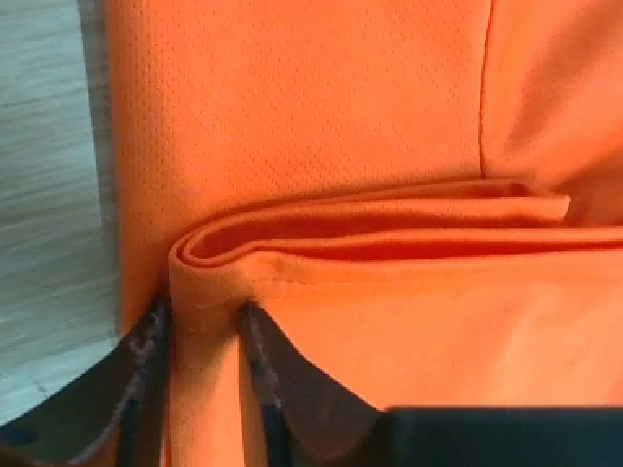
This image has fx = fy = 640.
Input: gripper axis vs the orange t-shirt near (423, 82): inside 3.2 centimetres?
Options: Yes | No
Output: No
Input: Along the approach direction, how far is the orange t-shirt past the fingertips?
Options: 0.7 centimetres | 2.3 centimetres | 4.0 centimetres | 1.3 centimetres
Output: 4.0 centimetres
